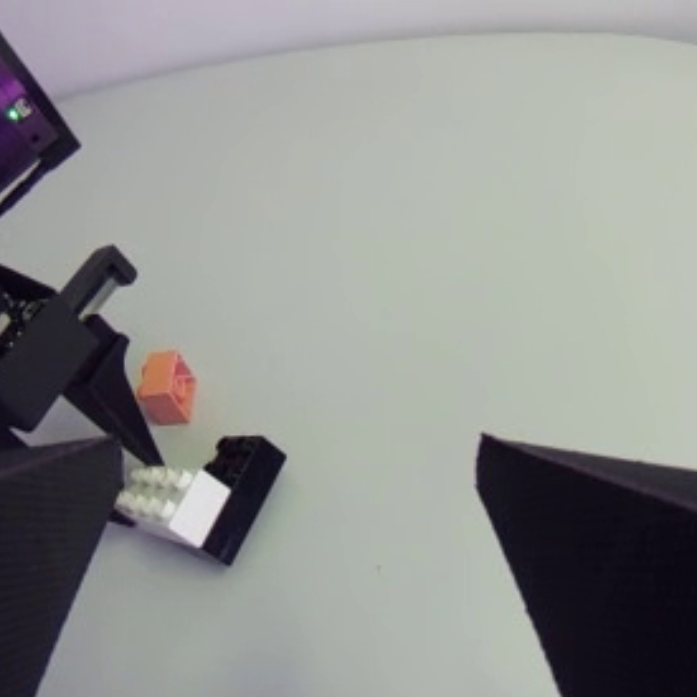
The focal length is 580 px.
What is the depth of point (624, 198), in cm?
37.1
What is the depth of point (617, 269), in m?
0.33
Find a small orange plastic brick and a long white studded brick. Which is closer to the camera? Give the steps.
Small orange plastic brick: at (168, 378), depth: about 31.5 cm
Long white studded brick: at (173, 498), depth: about 24.3 cm
Depths: 24.3 < 31.5
Closer: long white studded brick
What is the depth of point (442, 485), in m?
0.27
